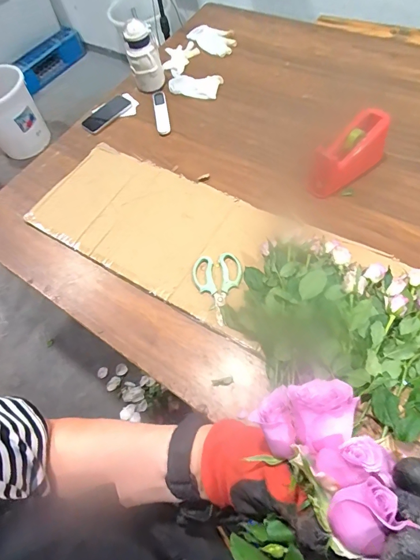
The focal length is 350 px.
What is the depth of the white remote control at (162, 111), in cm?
107.6
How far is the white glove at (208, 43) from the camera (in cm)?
137.7
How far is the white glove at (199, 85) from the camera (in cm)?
116.1
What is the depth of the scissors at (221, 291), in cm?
70.9
